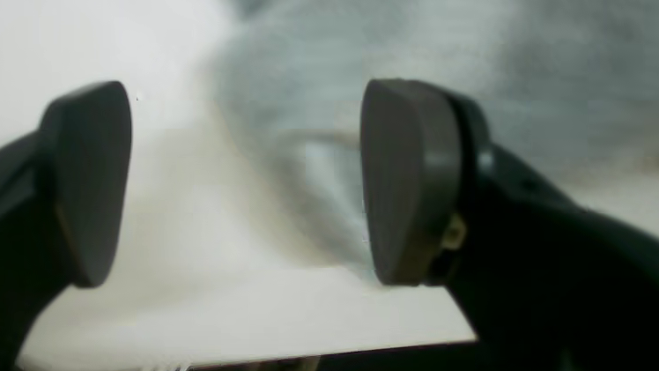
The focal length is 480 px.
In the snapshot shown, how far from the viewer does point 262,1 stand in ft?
0.602

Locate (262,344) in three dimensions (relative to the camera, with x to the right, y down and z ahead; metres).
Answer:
(-0.036, 0.083, 0.259)

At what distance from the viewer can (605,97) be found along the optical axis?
16.7 cm

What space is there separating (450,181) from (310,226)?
0.472 feet

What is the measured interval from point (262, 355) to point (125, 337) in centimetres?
9.6

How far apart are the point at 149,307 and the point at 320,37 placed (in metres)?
0.189

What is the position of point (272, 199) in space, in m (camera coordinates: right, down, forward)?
(-0.027, 0.006, 0.221)

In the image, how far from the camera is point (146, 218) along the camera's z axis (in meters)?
0.250

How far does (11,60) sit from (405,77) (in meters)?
0.210

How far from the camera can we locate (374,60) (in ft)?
0.594

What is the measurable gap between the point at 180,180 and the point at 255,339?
0.309 ft

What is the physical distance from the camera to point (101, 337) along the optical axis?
0.988 ft

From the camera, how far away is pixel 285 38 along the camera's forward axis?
0.187 m

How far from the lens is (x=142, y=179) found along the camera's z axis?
0.241m

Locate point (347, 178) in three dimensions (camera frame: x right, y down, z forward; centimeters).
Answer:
(0.7, -0.3, 20.5)

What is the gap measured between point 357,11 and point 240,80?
0.058 m

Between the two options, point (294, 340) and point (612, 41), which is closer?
point (612, 41)

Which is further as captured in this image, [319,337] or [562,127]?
[319,337]

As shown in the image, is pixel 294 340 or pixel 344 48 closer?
pixel 344 48

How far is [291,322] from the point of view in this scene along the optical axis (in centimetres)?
24.7

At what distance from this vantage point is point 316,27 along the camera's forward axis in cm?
18.2
